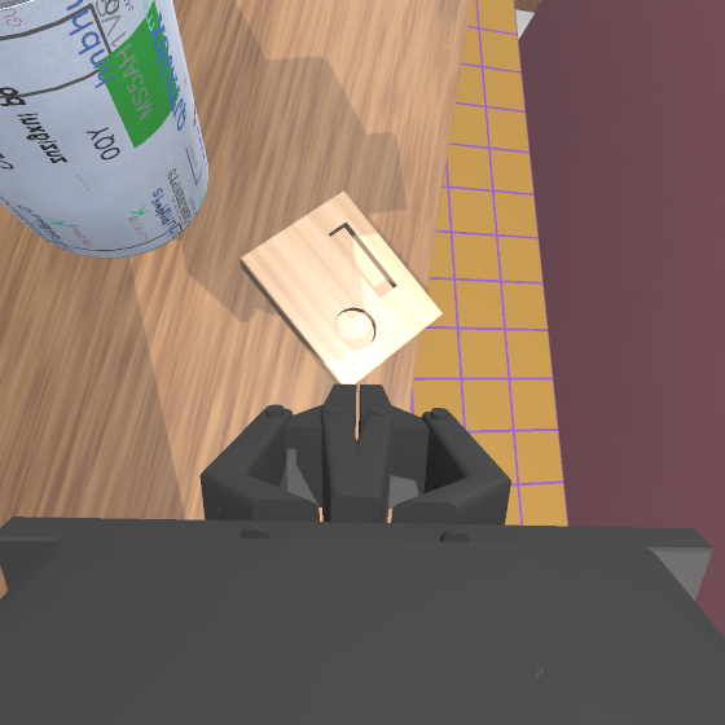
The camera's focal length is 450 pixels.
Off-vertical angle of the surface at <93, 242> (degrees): 0
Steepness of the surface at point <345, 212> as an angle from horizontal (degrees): 0
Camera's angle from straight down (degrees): 15
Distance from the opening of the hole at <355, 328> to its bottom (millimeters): 4
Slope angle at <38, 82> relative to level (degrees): 90
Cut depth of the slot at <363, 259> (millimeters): 5
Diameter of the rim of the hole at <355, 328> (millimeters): 17
